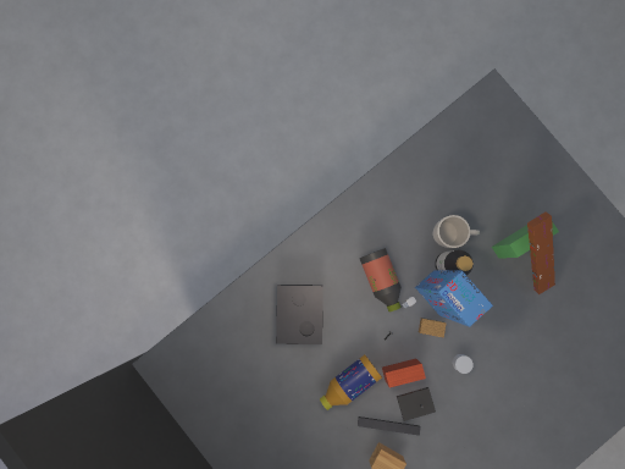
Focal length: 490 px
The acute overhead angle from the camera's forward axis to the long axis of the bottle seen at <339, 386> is 56 degrees.
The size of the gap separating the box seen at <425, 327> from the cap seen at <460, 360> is 5.2cm.
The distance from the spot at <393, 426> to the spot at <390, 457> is 6.5cm.
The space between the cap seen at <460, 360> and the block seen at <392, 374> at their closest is 7.7cm.
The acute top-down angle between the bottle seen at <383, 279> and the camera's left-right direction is 69 degrees.
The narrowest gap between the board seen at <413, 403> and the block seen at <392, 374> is 3.5cm.
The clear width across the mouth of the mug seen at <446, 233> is 6.4cm.
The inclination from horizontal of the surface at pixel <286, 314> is 0 degrees.
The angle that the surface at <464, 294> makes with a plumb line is 90 degrees.
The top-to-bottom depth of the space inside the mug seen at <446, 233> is 6.5cm.
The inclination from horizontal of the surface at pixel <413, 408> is 0 degrees.
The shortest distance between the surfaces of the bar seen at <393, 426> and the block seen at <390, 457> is 3.0cm.
